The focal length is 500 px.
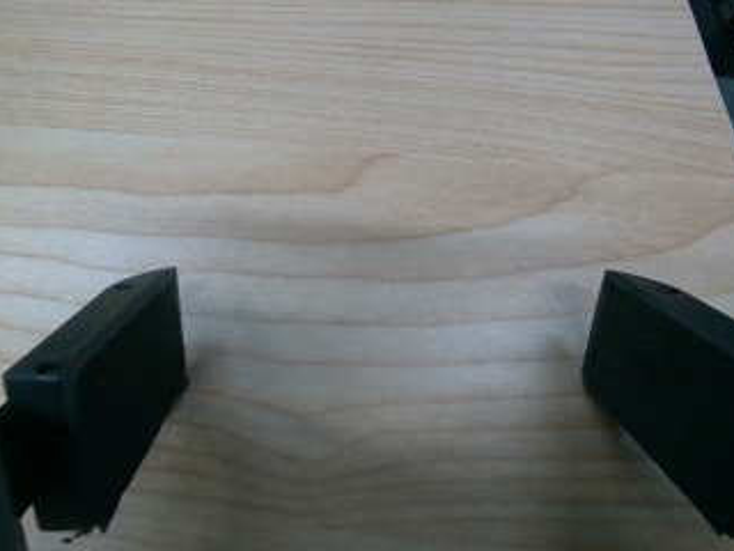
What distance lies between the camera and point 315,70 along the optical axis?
0.141m

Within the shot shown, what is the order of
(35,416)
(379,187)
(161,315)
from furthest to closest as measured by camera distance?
(379,187) → (161,315) → (35,416)

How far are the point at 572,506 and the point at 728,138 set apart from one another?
0.349ft

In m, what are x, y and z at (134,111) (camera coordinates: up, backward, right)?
(0.045, -0.131, -0.063)

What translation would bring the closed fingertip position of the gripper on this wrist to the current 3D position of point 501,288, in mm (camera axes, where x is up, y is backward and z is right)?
(4, 0, 28)

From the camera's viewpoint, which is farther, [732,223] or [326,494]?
[732,223]

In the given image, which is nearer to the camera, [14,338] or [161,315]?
[161,315]

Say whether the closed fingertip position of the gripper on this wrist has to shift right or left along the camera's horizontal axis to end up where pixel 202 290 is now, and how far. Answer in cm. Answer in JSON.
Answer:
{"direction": "left", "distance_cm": 3.8}

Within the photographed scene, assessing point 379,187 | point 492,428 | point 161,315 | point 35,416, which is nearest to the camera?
point 35,416

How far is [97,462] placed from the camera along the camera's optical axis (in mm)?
61

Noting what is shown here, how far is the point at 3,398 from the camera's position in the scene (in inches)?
3.70

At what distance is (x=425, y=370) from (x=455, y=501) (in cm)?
2.5

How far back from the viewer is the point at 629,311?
3.20 inches

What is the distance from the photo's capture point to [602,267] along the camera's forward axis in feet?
0.384

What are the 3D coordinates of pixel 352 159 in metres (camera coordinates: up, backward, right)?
(0.029, -0.127, -0.004)

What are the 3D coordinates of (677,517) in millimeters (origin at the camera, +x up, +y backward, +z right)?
(-44, -93, 56)

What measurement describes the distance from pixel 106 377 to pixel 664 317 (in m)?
0.078

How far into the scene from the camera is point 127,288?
7.7 cm

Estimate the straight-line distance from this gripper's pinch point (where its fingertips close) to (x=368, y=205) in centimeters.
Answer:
2.5

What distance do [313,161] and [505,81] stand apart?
0.200 ft

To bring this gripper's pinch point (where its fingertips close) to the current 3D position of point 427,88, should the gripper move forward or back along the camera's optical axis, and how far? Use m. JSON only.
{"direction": "forward", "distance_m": 0.027}

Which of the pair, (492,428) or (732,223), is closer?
(492,428)

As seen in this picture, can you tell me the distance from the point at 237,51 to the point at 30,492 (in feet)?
0.413

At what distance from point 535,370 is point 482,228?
0.115 ft

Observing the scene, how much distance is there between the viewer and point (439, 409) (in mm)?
99

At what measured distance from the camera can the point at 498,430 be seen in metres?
0.098

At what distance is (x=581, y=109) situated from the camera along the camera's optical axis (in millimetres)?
139
